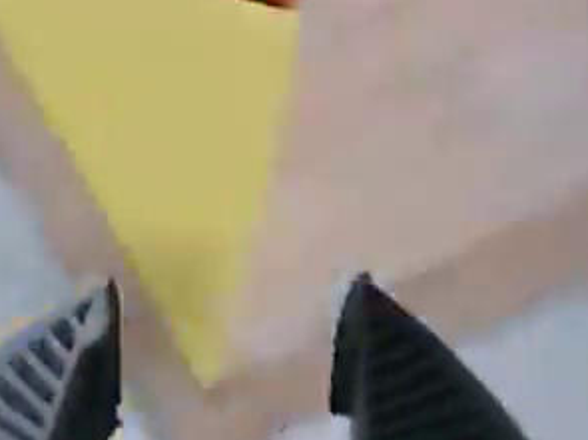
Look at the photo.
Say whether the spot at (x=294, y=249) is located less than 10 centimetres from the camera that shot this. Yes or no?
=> no
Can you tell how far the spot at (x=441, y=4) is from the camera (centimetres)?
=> 17.6
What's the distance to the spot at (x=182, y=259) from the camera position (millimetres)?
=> 181
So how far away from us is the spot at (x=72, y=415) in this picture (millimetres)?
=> 103
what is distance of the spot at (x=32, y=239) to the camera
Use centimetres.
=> 17.9
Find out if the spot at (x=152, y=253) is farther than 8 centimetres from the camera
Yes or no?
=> yes
